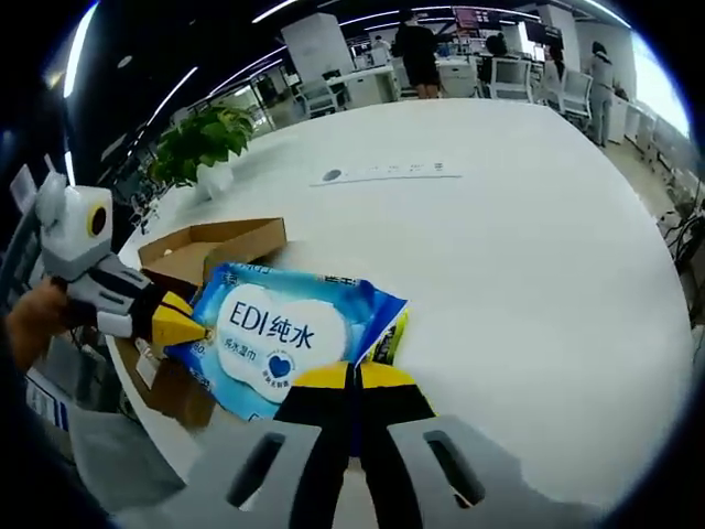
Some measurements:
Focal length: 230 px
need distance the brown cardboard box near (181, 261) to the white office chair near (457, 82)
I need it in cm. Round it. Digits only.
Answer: 297
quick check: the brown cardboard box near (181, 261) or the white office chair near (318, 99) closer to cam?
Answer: brown cardboard box
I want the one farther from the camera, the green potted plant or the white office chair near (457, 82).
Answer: white office chair
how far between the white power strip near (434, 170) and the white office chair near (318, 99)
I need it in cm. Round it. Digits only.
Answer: 313
